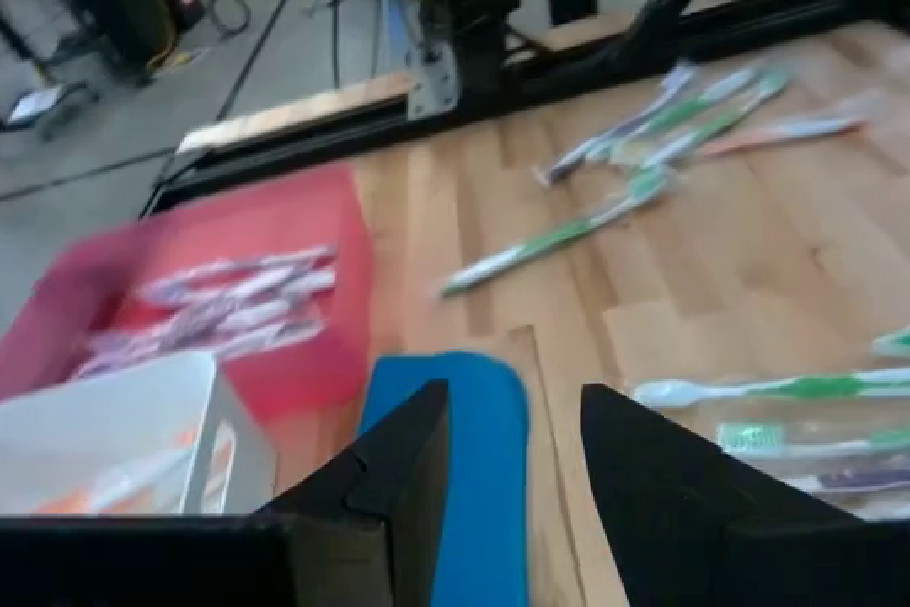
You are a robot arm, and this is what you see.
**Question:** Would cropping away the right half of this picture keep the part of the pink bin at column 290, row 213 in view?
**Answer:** Yes

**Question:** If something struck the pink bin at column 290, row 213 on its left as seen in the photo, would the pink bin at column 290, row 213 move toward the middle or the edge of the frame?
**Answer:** The middle

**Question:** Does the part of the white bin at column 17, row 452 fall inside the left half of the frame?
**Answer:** Yes

